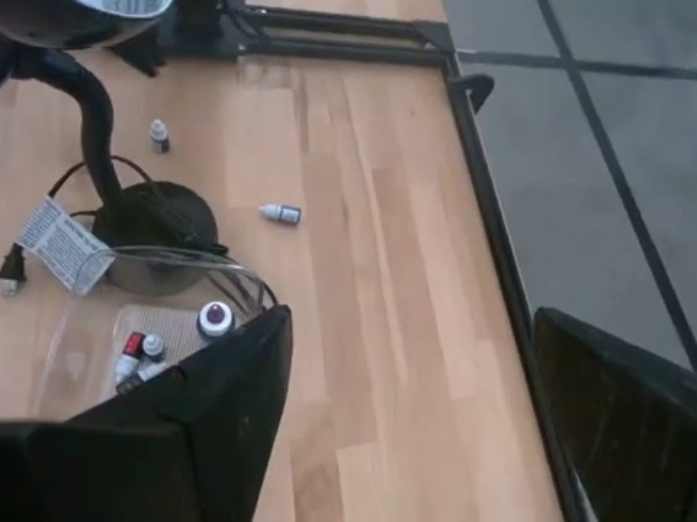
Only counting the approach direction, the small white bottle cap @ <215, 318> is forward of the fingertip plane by 26.8 centimetres.
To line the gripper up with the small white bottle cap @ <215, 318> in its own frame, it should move 14.1 centimetres to the left and 13.5 centimetres down.
